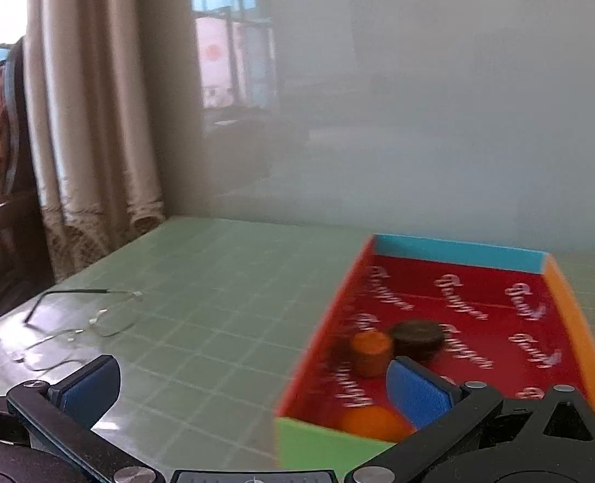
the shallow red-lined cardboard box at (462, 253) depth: 0.346 meters
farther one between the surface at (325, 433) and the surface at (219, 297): The surface at (219, 297)
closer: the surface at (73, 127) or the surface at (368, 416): The surface at (368, 416)
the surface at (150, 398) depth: 0.249 meters
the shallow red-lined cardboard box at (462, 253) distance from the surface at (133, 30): 0.571 meters
